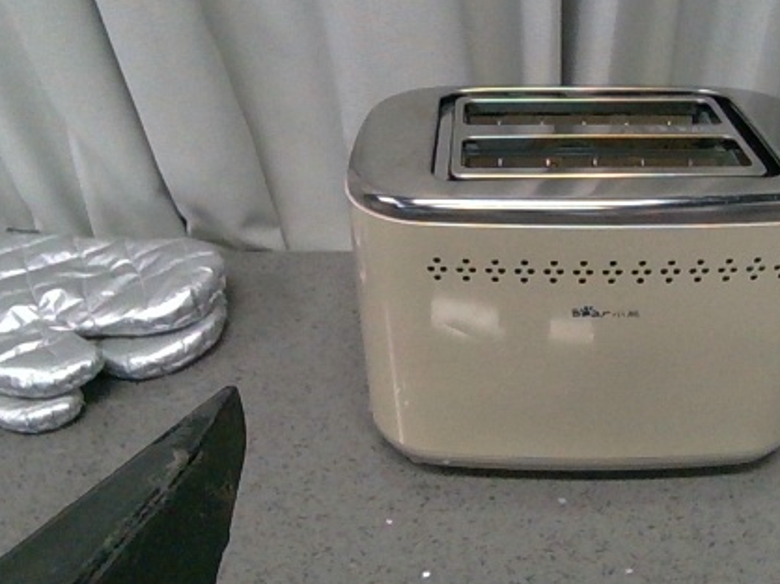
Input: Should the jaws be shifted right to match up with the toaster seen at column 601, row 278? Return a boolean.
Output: True
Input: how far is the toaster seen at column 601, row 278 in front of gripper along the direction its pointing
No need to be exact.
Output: 21 centimetres.
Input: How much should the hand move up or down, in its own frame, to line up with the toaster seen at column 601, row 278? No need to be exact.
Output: 11 centimetres down.
